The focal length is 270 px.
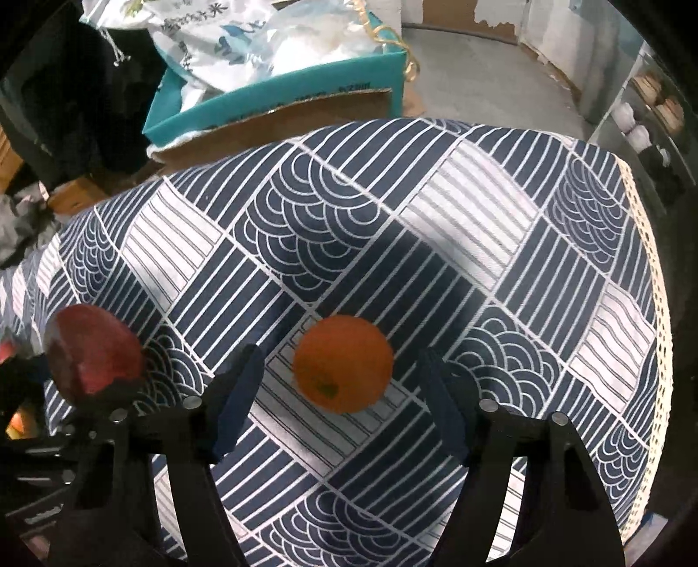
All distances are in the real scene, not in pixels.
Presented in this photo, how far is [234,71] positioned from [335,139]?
0.270 meters

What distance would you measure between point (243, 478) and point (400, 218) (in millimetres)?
186

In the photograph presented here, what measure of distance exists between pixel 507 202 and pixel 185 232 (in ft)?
0.695

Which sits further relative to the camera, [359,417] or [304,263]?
[304,263]

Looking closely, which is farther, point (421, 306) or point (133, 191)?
point (133, 191)

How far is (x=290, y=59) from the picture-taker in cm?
25.1

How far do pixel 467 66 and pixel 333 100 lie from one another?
3.120 ft

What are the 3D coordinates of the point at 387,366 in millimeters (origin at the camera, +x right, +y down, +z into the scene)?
(21, 35, 109)

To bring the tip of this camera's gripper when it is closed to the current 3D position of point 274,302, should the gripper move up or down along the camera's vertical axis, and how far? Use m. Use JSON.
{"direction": "up", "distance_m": 0.025}

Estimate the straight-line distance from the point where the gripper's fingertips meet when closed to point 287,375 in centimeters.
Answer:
3.7

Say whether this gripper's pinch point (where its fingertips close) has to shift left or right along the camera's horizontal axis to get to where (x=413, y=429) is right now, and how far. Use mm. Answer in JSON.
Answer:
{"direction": "right", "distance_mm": 41}

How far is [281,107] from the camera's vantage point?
271 mm

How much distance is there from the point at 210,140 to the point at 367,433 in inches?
14.32

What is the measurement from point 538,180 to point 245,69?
1.215 ft

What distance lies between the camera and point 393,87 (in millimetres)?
270

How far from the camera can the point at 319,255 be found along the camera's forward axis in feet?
0.507

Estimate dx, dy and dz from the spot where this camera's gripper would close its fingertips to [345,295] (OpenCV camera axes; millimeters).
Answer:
(3, -29, 20)

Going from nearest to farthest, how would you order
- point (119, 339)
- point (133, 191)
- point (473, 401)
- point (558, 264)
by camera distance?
point (473, 401) → point (119, 339) → point (558, 264) → point (133, 191)

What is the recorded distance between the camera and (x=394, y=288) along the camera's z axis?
14.7 centimetres

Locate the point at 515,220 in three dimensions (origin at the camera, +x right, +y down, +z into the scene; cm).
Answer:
(11.3, -3.9, 14.1)

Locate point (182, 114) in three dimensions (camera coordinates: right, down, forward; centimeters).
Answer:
(-18.7, -20.2, 24.0)

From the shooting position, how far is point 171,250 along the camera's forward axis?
16.2 centimetres

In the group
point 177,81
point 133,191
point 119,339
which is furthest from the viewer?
point 177,81

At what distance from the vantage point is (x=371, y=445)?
128 mm

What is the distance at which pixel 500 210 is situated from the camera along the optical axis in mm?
142

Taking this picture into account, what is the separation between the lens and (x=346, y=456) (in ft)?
0.420

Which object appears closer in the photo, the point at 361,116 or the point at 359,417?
the point at 359,417
